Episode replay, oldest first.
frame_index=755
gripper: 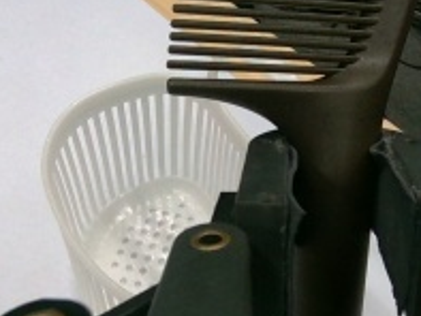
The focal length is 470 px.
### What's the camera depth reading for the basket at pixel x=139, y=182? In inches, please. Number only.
11.8

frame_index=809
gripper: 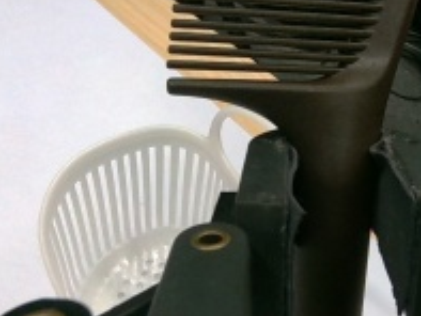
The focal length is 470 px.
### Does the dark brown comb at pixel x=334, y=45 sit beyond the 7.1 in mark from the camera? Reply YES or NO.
NO

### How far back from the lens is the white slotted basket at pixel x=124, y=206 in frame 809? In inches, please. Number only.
10.6

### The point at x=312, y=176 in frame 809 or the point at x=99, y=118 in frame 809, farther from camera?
point at x=99, y=118 in frame 809

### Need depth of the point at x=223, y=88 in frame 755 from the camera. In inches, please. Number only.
3.4

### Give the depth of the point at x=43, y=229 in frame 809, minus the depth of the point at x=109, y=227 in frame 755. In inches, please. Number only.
-3.7

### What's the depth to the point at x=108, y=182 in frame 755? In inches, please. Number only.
11.1

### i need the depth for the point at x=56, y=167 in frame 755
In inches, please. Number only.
9.0

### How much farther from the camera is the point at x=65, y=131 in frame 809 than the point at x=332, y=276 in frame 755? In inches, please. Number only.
11.1

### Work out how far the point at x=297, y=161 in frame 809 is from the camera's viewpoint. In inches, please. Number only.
3.4

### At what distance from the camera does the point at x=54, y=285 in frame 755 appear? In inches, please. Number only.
10.9

